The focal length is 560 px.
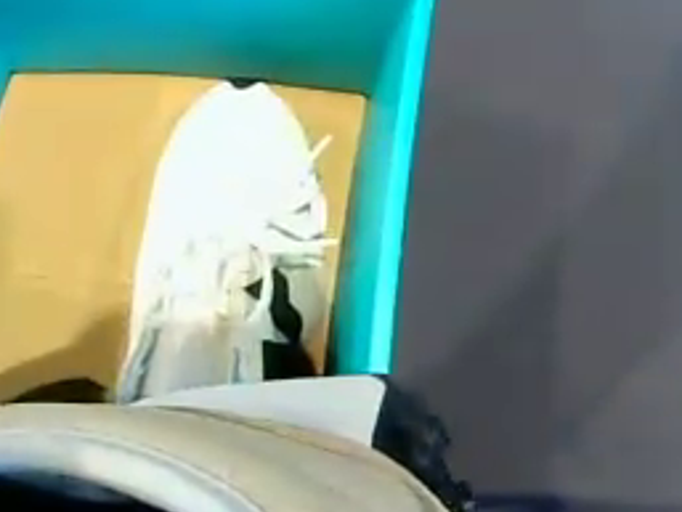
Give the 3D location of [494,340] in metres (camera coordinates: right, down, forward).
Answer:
(0.103, 0.057, 0.365)

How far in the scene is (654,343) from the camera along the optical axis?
1.234 ft

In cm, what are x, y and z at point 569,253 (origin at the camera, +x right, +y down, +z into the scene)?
(16.3, -0.4, 38.1)

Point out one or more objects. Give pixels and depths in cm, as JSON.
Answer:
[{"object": "shoebox", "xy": [402, 147], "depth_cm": 23.1}]

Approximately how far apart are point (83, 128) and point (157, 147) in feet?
0.197

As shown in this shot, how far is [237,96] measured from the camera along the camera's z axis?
30.8 centimetres

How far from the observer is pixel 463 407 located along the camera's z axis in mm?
355

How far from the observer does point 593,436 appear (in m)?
0.359

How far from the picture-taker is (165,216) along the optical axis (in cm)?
27.5

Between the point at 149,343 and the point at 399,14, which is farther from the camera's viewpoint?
the point at 399,14

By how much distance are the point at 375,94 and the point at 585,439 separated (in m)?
0.277

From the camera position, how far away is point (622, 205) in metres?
0.393

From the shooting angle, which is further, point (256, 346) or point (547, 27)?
point (547, 27)

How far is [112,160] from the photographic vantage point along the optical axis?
1.162 ft

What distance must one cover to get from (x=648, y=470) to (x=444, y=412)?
0.175 m

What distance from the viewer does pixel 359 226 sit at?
0.290m

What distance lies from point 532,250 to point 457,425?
5.25 inches

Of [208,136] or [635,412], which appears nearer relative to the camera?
[208,136]
